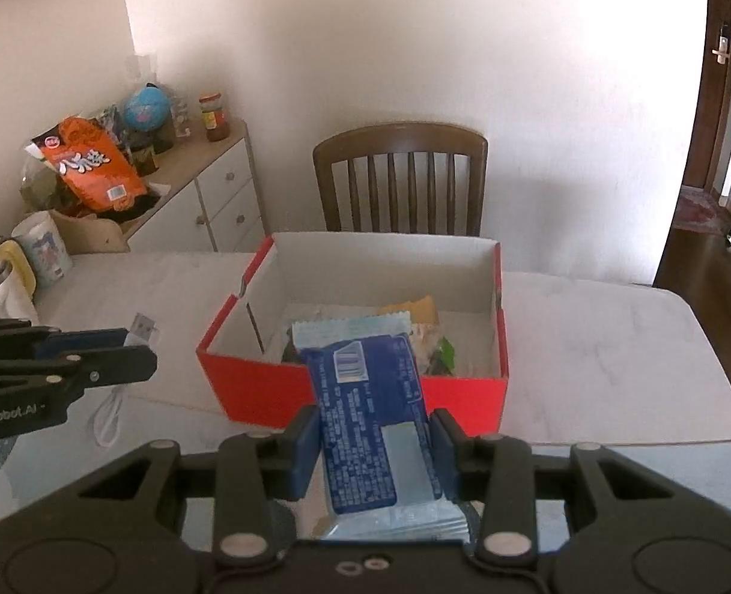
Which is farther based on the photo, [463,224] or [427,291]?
[463,224]

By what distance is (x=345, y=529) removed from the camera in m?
0.119

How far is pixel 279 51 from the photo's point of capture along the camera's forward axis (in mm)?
1064

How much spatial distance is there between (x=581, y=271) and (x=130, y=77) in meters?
1.535

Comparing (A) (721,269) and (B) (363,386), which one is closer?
(B) (363,386)

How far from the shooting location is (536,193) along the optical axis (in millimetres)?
1177

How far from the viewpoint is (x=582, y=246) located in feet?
4.076

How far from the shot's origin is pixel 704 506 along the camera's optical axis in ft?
0.176

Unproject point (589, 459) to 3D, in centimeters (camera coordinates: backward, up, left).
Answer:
(-8.0, -3.3, -4.6)

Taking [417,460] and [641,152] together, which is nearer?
[417,460]

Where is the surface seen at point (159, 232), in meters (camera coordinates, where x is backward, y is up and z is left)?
(-0.884, 0.142, 0.443)

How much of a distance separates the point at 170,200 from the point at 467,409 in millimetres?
817

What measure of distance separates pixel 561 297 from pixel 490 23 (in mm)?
757

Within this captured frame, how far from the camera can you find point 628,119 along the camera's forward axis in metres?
0.972

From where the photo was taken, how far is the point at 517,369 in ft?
1.566

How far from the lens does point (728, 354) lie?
4.462ft

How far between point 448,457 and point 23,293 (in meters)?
0.739

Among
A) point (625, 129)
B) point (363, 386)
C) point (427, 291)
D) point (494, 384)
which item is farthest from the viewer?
point (625, 129)

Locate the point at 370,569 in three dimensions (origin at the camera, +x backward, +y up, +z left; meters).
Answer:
(-0.052, -0.037, -0.001)

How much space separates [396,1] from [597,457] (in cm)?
114.1

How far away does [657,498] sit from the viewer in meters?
0.060

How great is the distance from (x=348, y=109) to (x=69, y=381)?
1.133 m

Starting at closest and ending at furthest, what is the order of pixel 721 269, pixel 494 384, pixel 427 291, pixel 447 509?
pixel 447 509 → pixel 494 384 → pixel 427 291 → pixel 721 269
